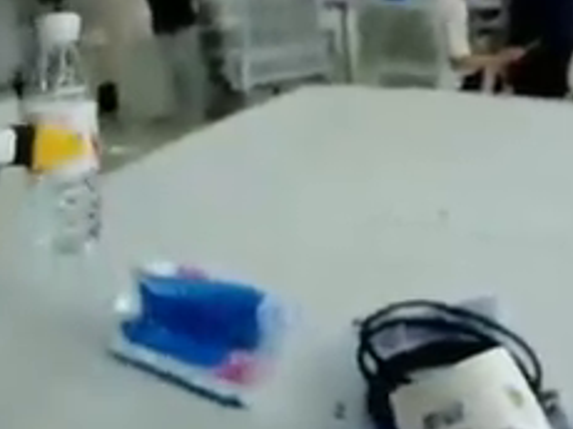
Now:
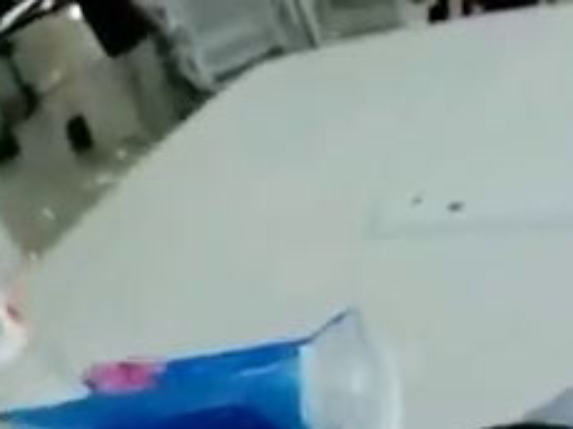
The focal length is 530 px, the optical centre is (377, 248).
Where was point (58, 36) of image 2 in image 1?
[112, 0]
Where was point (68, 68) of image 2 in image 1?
[114, 34]
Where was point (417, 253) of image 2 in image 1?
[407, 230]
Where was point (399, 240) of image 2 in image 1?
[397, 221]
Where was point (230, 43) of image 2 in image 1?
[277, 59]
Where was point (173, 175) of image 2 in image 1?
[226, 146]
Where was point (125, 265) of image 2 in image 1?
[182, 195]
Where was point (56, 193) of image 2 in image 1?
hidden
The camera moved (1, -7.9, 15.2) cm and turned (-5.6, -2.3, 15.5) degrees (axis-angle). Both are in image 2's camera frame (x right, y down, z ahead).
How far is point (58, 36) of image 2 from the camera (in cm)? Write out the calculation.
In image 1: (112, 0)
Lens distortion: too large to triangulate
Depth by eye ≈ 373.3 cm
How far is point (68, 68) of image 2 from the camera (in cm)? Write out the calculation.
In image 1: (114, 34)
Lens distortion: too large to triangulate
Depth by eye ≈ 388.5 cm
